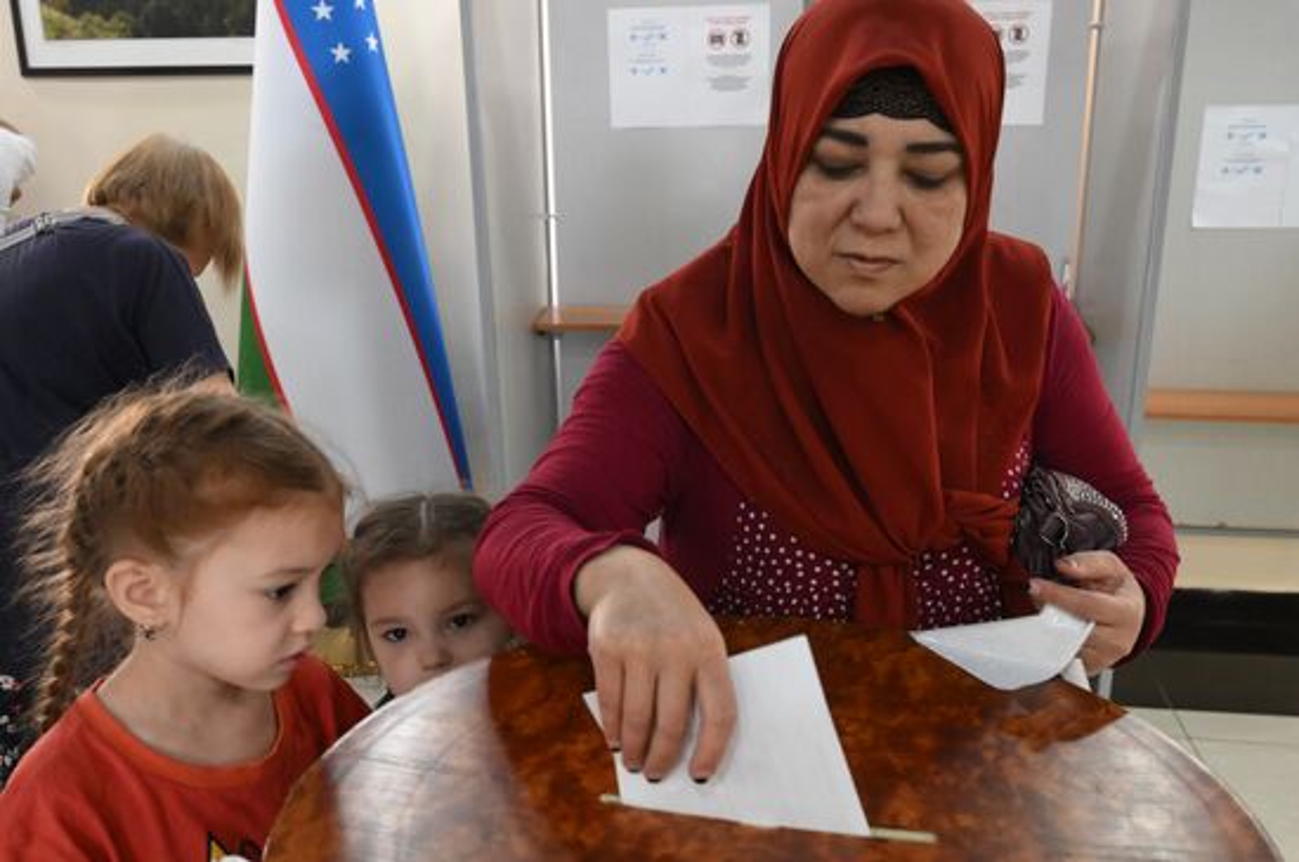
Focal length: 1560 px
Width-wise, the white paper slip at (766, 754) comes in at 14 centimetres.
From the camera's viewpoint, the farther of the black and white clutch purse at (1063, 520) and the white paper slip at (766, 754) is the black and white clutch purse.
